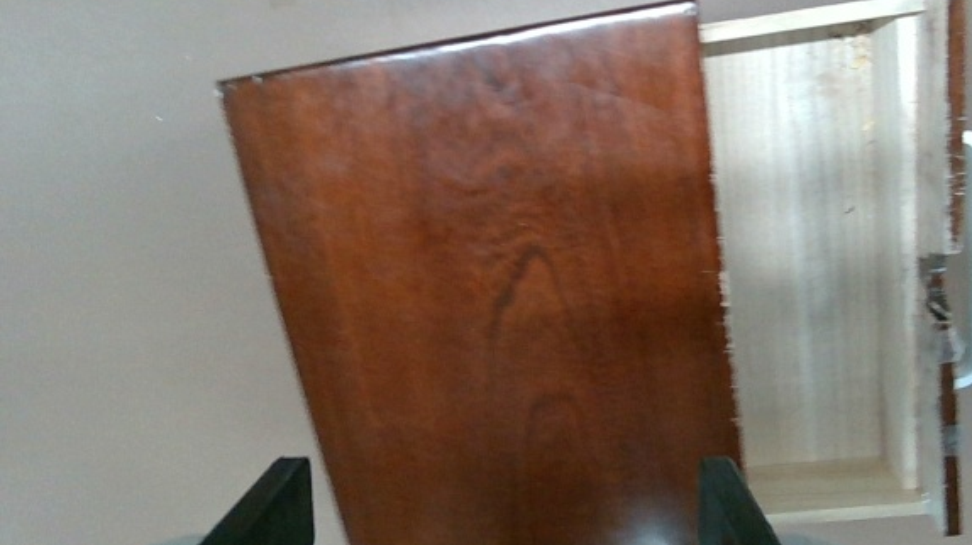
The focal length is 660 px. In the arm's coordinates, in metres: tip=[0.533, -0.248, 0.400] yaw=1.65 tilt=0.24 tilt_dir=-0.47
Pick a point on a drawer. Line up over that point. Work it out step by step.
Drawer: pixel (820, 253)
Going straight down, the gripper lands at: (574, 235)
Error right in the picture ≈ 0.153 m
Error up in the picture ≈ -0.036 m
Picture right, in the arm's axes = (cos(yaw), sin(yaw)) = (cos(1.65), sin(1.65)) = (-0.079, 0.997)
Picture up, in the arm's axes = (-sin(yaw), cos(yaw)) = (-0.997, -0.079)
Move = error right × picture right + error up × picture up = 0.153 × (-0.079, 0.997) + (-0.036) × (-0.997, -0.079) = (0.024, 0.155) m
Target = tip + move = (0.533, -0.248) + (0.024, 0.155) = (0.557, -0.093) m
Length of the move = √(0.024² + 0.155²) = 0.157 m
Lined up before moving (within 0.02 m)? 0.157 ≥ 0.02, so no
